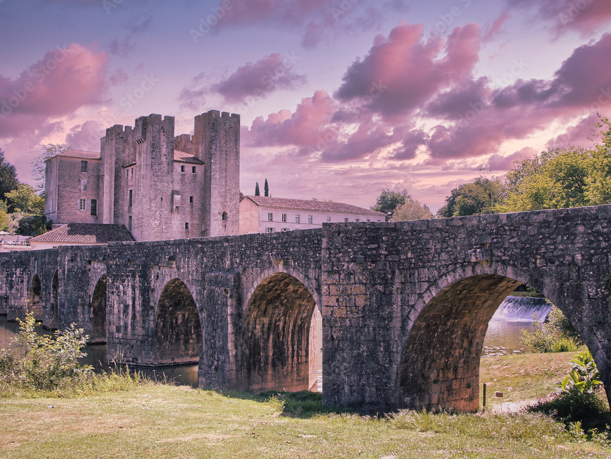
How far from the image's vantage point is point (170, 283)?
22.6 metres

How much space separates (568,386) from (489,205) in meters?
66.8

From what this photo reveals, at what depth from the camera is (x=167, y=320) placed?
78.9 ft

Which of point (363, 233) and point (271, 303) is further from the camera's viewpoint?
point (271, 303)

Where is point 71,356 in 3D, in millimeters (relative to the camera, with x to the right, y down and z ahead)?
(-6205, 3366, 15462)

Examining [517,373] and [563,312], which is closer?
[563,312]

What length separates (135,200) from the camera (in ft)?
174

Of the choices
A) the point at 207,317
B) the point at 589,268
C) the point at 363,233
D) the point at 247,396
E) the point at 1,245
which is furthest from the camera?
the point at 1,245

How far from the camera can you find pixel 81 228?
51.8 metres

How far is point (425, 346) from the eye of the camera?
40.3ft

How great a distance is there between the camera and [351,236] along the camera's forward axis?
12776mm

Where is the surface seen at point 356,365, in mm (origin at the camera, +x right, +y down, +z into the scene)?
(1077, 2886, 12449)

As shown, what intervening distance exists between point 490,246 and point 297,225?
5710cm

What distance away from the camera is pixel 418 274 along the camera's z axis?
1180cm

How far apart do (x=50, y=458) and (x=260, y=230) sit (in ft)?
178

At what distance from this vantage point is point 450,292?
1167 centimetres

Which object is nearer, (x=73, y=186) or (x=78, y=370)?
(x=78, y=370)

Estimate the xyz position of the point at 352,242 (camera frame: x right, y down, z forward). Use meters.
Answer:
(1.03, 0.28, 12.76)

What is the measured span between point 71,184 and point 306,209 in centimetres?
2574

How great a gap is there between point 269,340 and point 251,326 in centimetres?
86

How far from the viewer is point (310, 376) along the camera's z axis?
19.5 meters

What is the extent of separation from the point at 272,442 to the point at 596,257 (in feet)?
19.3

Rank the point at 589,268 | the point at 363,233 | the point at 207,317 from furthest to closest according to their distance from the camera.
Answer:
the point at 207,317 > the point at 363,233 > the point at 589,268
